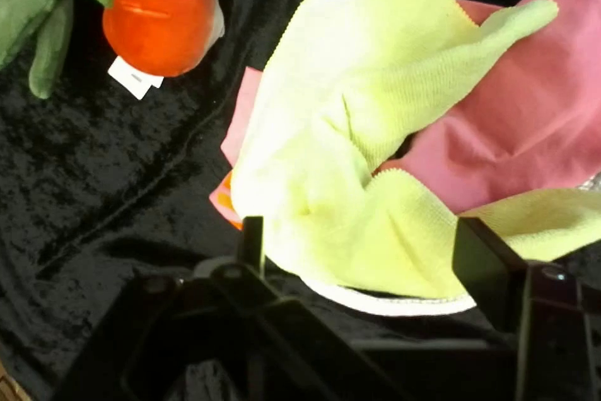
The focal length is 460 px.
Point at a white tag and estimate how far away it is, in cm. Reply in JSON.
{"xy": [124, 77], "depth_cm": 36.4}
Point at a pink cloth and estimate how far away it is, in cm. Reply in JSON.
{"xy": [575, 95], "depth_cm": 26.0}
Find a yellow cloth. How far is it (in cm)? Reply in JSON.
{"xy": [385, 54], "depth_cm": 26.6}
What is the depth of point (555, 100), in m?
0.263
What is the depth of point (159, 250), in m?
0.410
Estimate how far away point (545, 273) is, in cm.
12.1
